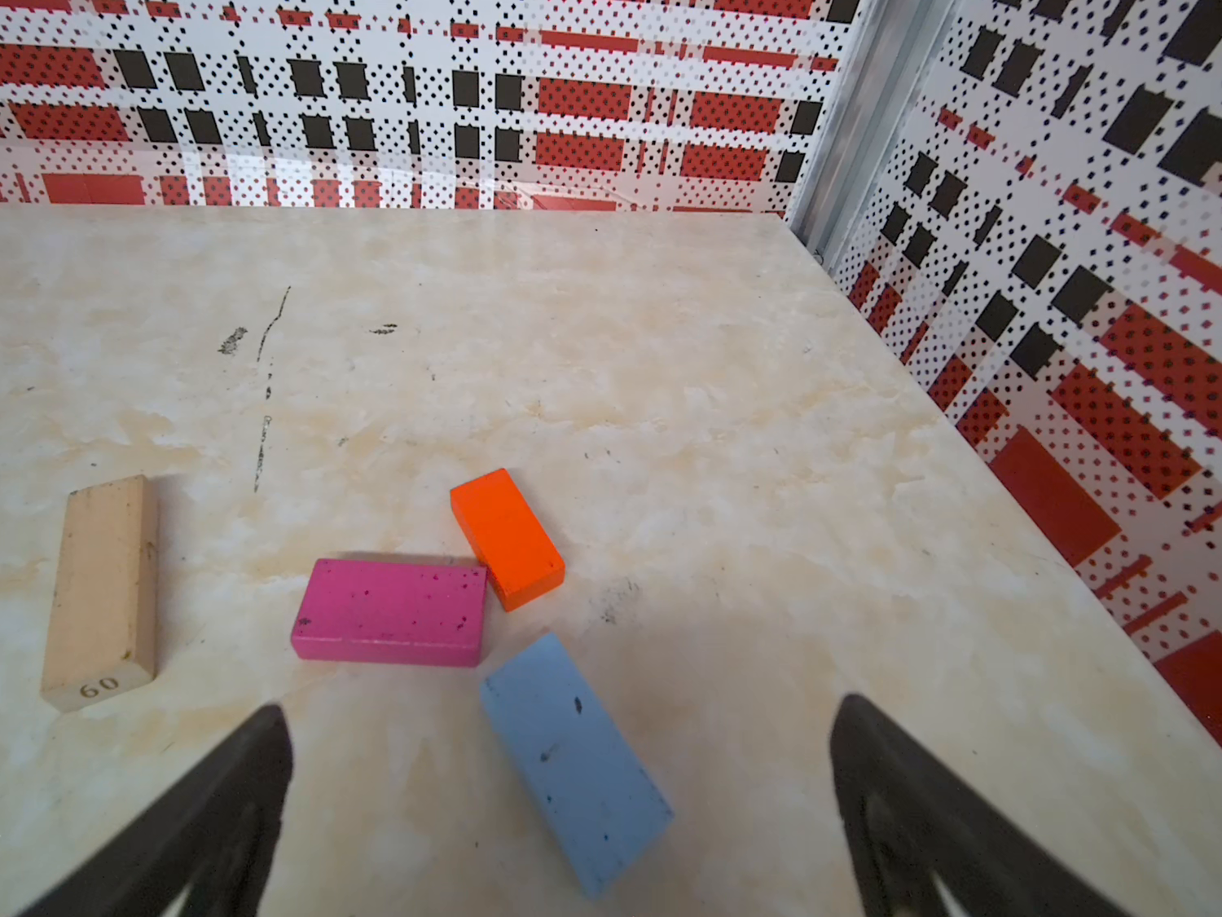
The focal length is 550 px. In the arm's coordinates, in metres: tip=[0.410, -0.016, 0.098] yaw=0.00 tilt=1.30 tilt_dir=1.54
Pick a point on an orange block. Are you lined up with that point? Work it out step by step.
Orange block: at (506, 537)
Going straight down, the gripper lands at: (524, 866)
Error right in the picture ≈ -0.011 m
Error up in the picture ≈ 0.092 m
Picture right, in the arm's axes = (cos(yaw), sin(yaw)) = (cos(0.00), sin(0.00)) = (1.000, 0.000)
Picture up, in the arm's axes = (-sin(yaw), cos(yaw)) = (0.000, 1.000)
Move = error right × picture right + error up × picture up = -0.011 × (1.000, 0.000) + 0.092 × (0.000, 1.000) = (-0.011, 0.092) m
Target = tip + move = (0.410, -0.016) + (-0.011, 0.092) = (0.399, 0.076) m
Distance to move = √((-0.011)² + 0.092²) = 0.093 m
Lined up (within 0.02 m)? 0.093 ≥ 0.02, so no
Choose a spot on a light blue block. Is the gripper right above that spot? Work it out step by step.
Light blue block: at (575, 761)
Going straight down, the gripper lands at: (524, 866)
Error right in the picture ≈ 0.013 m
Error up in the picture ≈ 0.020 m
Picture right, in the arm's axes = (cos(yaw), sin(yaw)) = (cos(0.00), sin(0.00)) = (1.000, 0.000)
Picture up, in the arm's axes = (-sin(yaw), cos(yaw)) = (0.000, 1.000)
Move = error right × picture right + error up × picture up = 0.013 × (1.000, 0.000) + 0.020 × (0.000, 1.000) = (0.013, 0.020) m
Target = tip + move = (0.410, -0.016) + (0.013, 0.020) = (0.423, 0.004) m
Distance to move = √(0.013² + 0.020²) = 0.024 m
Lined up (within 0.02 m)? 0.024 ≥ 0.02, so no
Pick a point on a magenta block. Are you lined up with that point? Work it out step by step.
Magenta block: at (390, 610)
Going straight down, the gripper lands at: (524, 866)
Error right in the picture ≈ -0.048 m
Error up in the picture ≈ 0.061 m
Picture right, in the arm's axes = (cos(yaw), sin(yaw)) = (cos(0.00), sin(0.00)) = (1.000, 0.000)
Picture up, in the arm's axes = (-sin(yaw), cos(yaw)) = (0.000, 1.000)
Move = error right × picture right + error up × picture up = -0.048 × (1.000, 0.000) + 0.061 × (0.000, 1.000) = (-0.048, 0.061) m
Target = tip + move = (0.410, -0.016) + (-0.048, 0.061) = (0.362, 0.045) m
Distance to move = √((-0.048)² + 0.061²) = 0.078 m
Lined up (within 0.02 m)? 0.078 ≥ 0.02, so no
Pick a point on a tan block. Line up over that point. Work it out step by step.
Tan block: at (103, 592)
Going straight down, the gripper lands at: (524, 866)
Error right in the picture ≈ -0.142 m
Error up in the picture ≈ 0.062 m
Picture right, in the arm's axes = (cos(yaw), sin(yaw)) = (cos(0.00), sin(0.00)) = (1.000, 0.000)
Picture up, in the arm's axes = (-sin(yaw), cos(yaw)) = (0.000, 1.000)
Move = error right × picture right + error up × picture up = -0.142 × (1.000, 0.000) + 0.062 × (0.000, 1.000) = (-0.142, 0.062) m
Target = tip + move = (0.410, -0.016) + (-0.142, 0.062) = (0.268, 0.046) m
Distance to move = √((-0.142)² + 0.062²) = 0.155 m
Lined up already (within 0.02 m)? 0.155 ≥ 0.02, so no
